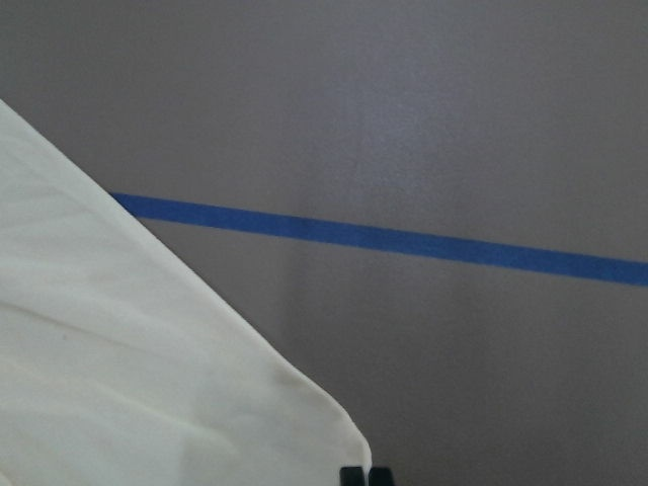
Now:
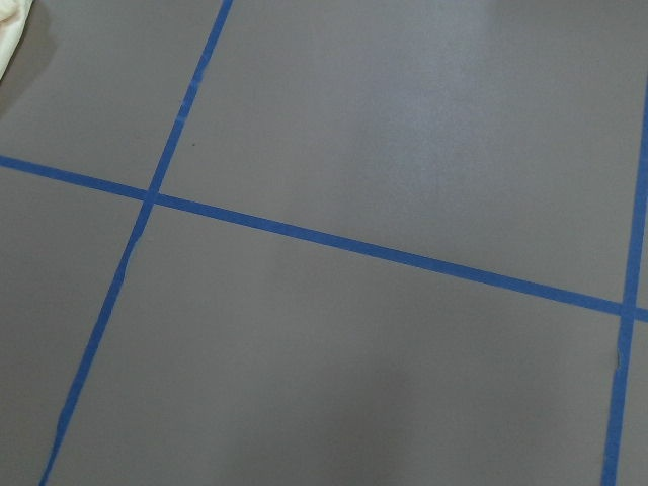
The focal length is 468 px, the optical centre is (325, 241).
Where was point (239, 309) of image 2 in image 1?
out of view
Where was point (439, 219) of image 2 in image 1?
[368, 158]
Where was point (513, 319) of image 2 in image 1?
[527, 326]
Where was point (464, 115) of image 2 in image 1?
[395, 0]
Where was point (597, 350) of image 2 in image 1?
out of view
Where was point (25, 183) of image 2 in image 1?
out of view
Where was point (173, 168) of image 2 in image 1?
out of view
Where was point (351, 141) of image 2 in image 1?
[210, 51]
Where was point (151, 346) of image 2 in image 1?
out of view
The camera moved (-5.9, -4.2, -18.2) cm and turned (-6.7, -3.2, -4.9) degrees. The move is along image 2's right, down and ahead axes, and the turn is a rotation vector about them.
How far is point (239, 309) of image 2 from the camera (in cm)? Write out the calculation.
In image 1: out of view, so can't triangulate
Depth by eye ≈ 38.0 cm
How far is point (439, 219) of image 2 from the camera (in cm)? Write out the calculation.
In image 1: (368, 158)
Lens distortion: small
Corrected for the turn = (368, 158) rotated by (6.7, 3.2, 4.9) degrees = (406, 105)
Parallax in y = 105 - 219 = -114 px
Pixels from centre = 105 - 241 = -136 px
Depth = (focal length × move down - pixels from centre × move ahead) / parallax = (468 × (-4.2) - (-136) × (-18.2)) / (-114) = (-1965.6 - 2475.2) / (-114) = -4440.8 / (-114) = 39.0 cm
